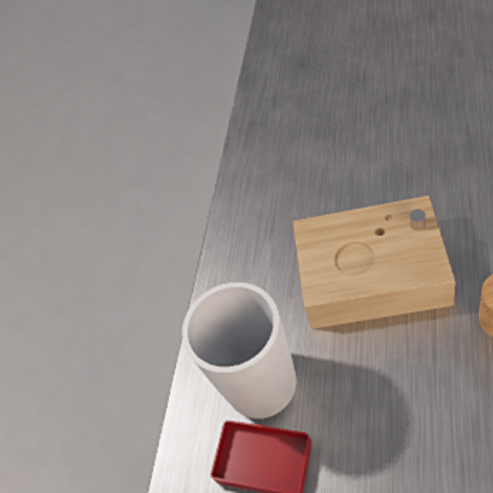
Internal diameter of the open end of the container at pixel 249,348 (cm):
7.9 centimetres
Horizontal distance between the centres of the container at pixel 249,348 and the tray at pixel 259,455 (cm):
8.0 centimetres
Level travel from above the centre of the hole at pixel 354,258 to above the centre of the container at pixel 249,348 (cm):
15.7 centimetres
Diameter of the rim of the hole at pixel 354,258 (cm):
4.3 centimetres
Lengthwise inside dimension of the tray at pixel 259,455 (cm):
8.5 centimetres
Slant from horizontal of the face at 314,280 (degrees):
0°
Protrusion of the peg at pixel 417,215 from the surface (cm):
1.6 centimetres
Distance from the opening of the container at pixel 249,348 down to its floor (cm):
12.4 centimetres
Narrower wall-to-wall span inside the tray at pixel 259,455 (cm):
5.4 centimetres
